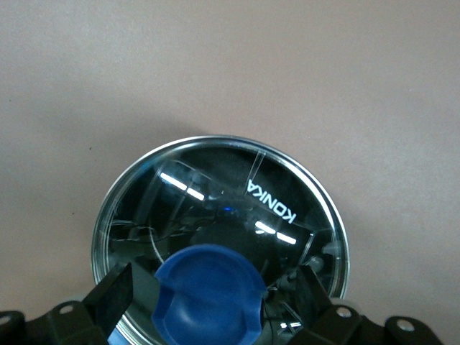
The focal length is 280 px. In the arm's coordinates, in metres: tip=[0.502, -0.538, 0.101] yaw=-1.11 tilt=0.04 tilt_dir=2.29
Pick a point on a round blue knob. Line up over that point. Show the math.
Round blue knob: pixel (210, 297)
Where the gripper would land: (214, 280)
Offset right in the picture ~ -0.002 m
Offset up in the picture ~ -0.006 m
Picture right, in the arm's axes = (cos(yaw), sin(yaw)) = (cos(-1.11), sin(-1.11)) = (0.445, -0.896)
Picture up, in the arm's axes = (-sin(yaw), cos(yaw)) = (0.896, 0.445)
Move = offset right * picture right + offset up * picture up = -0.002 * (0.445, -0.896) + (-0.006) * (0.896, 0.445) = (-0.006, -0.001) m
Goal = tip + move = (0.502, -0.538) + (-0.006, -0.001) = (0.496, -0.539) m
Distance to move = sqrt((-0.006)**2 + (-0.001)**2) = 0.006 m
Already lined up (within 0.02 m)? 0.006 < 0.02, so yes
